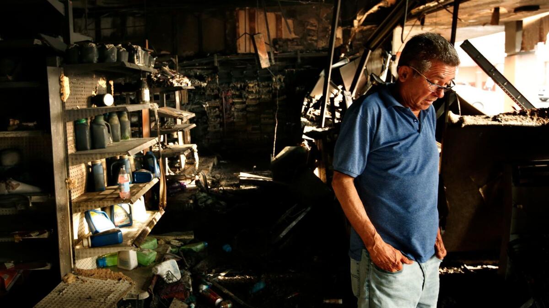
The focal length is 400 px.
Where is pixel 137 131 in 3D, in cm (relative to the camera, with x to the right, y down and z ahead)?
(-229, -37, 669)

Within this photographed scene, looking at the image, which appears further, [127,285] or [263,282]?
[263,282]

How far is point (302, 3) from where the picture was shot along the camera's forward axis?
10.8 meters

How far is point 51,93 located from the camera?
9.25ft

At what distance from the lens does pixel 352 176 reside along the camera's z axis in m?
1.74

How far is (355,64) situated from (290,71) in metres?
2.34

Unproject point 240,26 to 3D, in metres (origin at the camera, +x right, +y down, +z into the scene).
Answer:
(-0.91, -3.45, 10.81)

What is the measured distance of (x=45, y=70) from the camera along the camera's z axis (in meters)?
2.89

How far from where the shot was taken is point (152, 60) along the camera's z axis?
14.5 feet

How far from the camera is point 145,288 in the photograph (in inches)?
126

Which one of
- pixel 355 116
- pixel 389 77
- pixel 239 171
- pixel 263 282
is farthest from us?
pixel 239 171

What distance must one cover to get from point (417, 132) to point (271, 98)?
942 cm

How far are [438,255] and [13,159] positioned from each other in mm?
3167

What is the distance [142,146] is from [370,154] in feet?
8.00

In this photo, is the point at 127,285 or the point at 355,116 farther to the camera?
the point at 127,285

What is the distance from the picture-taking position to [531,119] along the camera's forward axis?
3.44m

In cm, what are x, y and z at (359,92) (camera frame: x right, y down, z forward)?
(165, -118, 774)

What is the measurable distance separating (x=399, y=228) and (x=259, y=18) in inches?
389

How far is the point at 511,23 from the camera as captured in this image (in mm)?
9031

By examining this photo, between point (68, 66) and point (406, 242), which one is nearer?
point (406, 242)

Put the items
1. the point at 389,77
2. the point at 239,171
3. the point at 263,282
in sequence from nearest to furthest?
the point at 263,282 → the point at 389,77 → the point at 239,171

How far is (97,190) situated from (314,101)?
6.29m

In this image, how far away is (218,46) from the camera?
35.9 ft
